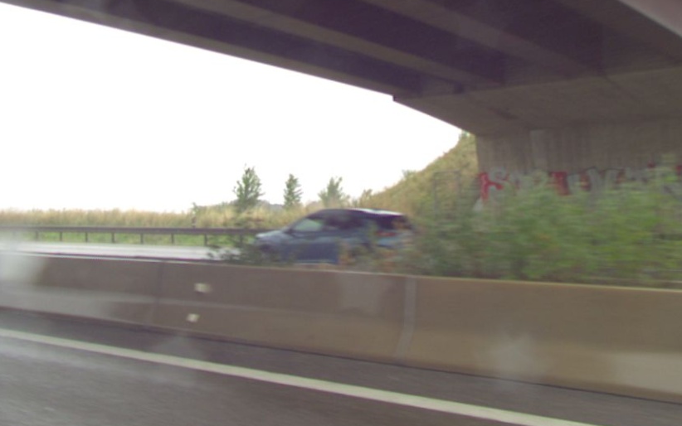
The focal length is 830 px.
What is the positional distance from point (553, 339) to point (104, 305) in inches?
222

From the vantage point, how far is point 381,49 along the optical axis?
2117 cm

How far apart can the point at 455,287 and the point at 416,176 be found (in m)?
33.4

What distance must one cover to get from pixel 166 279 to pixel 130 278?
1.96ft

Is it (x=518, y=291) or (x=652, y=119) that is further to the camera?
(x=652, y=119)

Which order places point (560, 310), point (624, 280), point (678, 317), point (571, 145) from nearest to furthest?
point (678, 317) → point (560, 310) → point (624, 280) → point (571, 145)

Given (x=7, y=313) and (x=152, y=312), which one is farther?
(x=7, y=313)

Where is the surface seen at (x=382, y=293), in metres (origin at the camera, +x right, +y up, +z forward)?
(0.38, -0.76, 8.10)

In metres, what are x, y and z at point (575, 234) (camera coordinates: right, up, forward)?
(2.14, -0.19, 7.94)

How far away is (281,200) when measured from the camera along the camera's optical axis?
61.1 m

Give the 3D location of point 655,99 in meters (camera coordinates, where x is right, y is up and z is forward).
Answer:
(9.34, 3.34, 26.04)

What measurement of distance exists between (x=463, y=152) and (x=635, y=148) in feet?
36.7

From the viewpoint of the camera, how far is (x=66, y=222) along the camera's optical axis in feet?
147

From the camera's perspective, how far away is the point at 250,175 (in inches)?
2287

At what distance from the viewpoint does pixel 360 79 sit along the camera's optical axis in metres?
25.1

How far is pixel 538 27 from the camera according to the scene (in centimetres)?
2101

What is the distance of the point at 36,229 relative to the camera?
44.9 m

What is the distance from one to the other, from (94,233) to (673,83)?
999 inches

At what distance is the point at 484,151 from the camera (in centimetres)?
3899

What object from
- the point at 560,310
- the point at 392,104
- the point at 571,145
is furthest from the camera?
the point at 571,145

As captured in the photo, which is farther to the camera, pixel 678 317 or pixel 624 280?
pixel 624 280

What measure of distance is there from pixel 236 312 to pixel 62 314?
2.99m

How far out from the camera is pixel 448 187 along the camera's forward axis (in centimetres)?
3777
